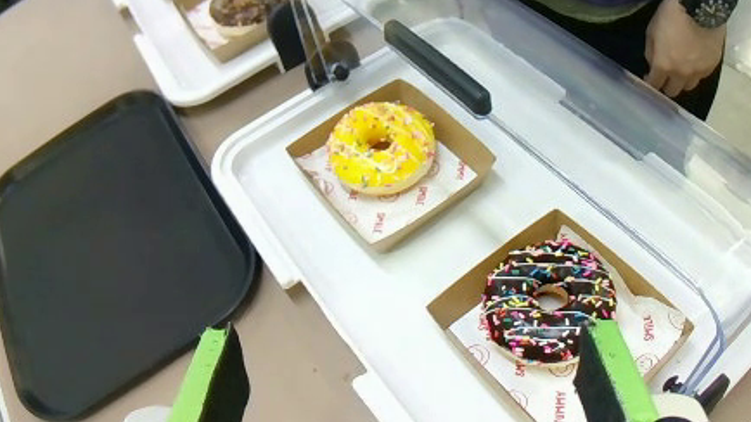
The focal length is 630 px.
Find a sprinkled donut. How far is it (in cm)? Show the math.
Location: (383, 146)
Edges: (327, 148), (435, 148)
Size in pixels = 435 − 327 = 108 px
Actual size ≈ 9.3 cm
Depth = focal length × actual size ÷ size in pixels = 630 × 9.3 ÷ 108 = 54.2 cm
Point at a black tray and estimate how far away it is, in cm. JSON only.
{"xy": [116, 249], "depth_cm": 53.4}
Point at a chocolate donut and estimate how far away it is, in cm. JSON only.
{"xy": [559, 270], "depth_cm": 42.7}
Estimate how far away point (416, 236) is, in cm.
50.6
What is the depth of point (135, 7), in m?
0.790
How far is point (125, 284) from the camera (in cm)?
50.9
